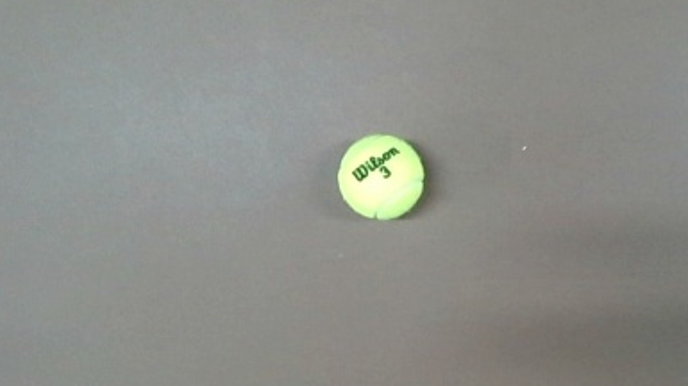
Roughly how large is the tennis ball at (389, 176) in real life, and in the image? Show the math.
True size ~ 6.8 cm
Opposite edges: (338, 176), (424, 176)
Apparent size = 424 - 338 = 86 px
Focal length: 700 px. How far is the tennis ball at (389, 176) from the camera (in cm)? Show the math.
Depth = focal length * true size / apparent size = 700 * 6.8 / 86 = 55.3 cm
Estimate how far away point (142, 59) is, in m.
0.589
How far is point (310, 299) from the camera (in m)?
0.608
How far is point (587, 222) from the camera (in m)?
0.599
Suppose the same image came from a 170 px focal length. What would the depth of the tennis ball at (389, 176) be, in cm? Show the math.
Depth = focal length * true size / apparent size = 170 * 6.8 / 86 = 13.4 cm
